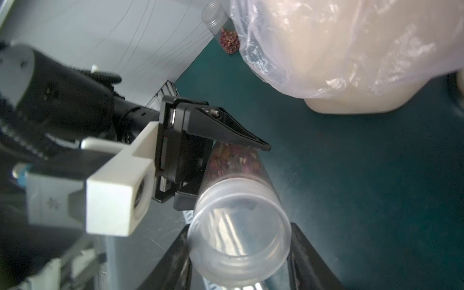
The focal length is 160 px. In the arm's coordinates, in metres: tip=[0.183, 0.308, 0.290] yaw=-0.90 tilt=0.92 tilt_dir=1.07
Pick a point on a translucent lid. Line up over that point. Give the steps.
Translucent lid: at (239, 235)
Where the gripper would land: (238, 233)
Gap right in the image ≈ 0.003 m
Gap up in the image ≈ 0.001 m
Image right, in the arm's axes = (cos(yaw), sin(yaw)) = (cos(-0.90), sin(-0.90)) = (0.622, -0.783)
Image up, in the arm's axes = (-sin(yaw), cos(yaw)) = (0.783, 0.622)
Move = gap right × image right + gap up × image up = 0.003 × (0.622, -0.783) + 0.001 × (0.783, 0.622) = (0.003, -0.002) m
New position = tip + move = (0.183, 0.308) + (0.003, -0.002) = (0.186, 0.306) m
Length of the move = √(0.003² + (-0.002)²) = 0.004 m
Lined up before moving (within 0.02 m)? 0.004 < 0.02, so yes
